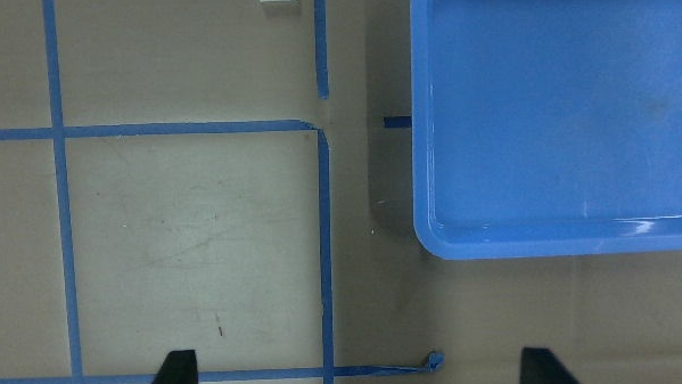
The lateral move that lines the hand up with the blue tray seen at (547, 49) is 19.2 centimetres to the right.
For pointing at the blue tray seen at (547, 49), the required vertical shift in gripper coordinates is up.
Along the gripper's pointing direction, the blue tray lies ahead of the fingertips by 34.0 centimetres.
